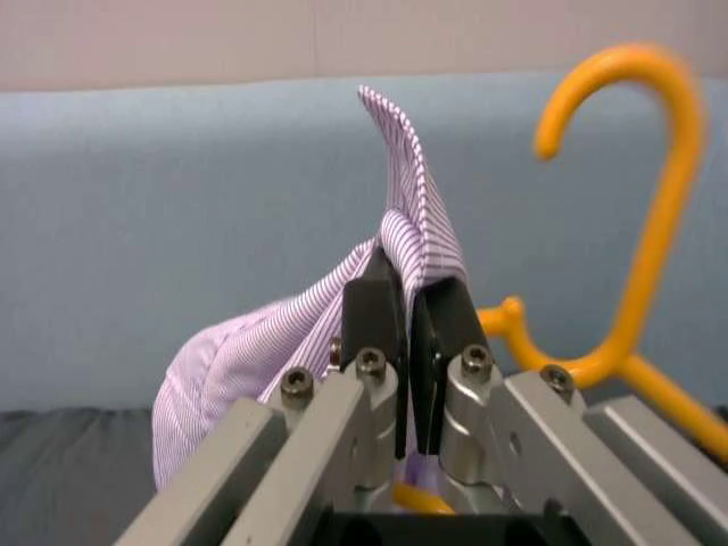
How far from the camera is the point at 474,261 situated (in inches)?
22.85

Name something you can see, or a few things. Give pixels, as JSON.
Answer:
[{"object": "purple striped shirt", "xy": [226, 354]}]

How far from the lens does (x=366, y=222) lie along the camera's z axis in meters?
0.543

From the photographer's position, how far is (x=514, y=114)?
1.652 feet

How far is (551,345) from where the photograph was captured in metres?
0.660
